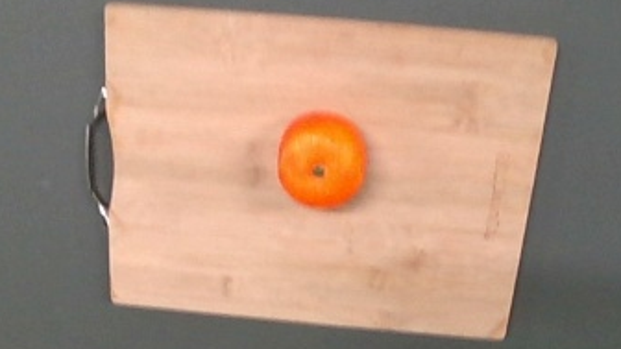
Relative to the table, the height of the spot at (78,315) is zero centimetres.
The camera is fifty-six centimetres above the table.
